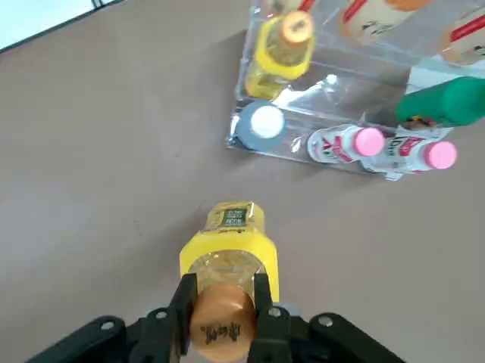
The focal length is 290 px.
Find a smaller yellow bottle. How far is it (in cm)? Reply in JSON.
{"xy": [285, 45], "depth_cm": 28.1}
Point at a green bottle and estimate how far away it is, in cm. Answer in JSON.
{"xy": [453, 103], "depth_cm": 38.1}
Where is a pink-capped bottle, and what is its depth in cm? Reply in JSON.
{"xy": [345, 143], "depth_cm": 42.4}
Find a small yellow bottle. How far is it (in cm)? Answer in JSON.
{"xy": [233, 249], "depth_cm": 17.8}
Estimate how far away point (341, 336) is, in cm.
9.3
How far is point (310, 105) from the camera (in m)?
0.504
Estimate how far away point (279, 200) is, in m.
0.599
